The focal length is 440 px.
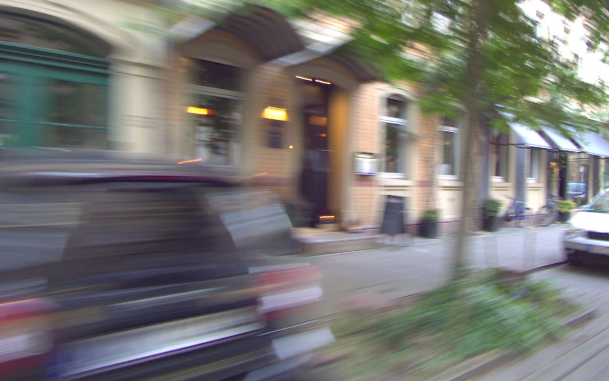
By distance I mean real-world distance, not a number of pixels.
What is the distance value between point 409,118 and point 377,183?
1.88m

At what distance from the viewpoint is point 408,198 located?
10.0 m

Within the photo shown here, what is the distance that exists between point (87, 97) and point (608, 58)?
8.23 m

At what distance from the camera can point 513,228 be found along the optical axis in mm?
12005

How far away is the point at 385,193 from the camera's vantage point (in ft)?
28.4

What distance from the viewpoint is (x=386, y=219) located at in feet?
27.9

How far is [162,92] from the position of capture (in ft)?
20.7

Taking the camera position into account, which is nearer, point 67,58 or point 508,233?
point 67,58

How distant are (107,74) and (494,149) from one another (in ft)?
33.9

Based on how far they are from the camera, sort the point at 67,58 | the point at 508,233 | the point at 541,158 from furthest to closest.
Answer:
1. the point at 541,158
2. the point at 508,233
3. the point at 67,58

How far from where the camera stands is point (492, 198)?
38.4 feet

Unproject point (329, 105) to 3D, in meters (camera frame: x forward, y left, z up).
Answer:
(8.99, -0.51, 1.69)

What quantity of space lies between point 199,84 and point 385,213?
14.4 ft

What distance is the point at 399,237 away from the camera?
9430 mm

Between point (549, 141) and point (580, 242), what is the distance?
8252 mm

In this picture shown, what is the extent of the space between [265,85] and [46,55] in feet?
10.7

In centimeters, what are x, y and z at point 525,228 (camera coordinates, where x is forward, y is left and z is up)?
(1205, -605, -100)

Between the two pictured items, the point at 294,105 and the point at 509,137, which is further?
the point at 509,137

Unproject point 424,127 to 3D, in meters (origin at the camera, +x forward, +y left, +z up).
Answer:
(10.26, -2.81, 1.41)

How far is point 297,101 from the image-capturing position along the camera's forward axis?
311 inches

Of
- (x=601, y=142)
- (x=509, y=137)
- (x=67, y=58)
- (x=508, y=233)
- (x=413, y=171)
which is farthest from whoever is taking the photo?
(x=601, y=142)

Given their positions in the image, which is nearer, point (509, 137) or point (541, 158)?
point (509, 137)

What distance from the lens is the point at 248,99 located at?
7.26 metres
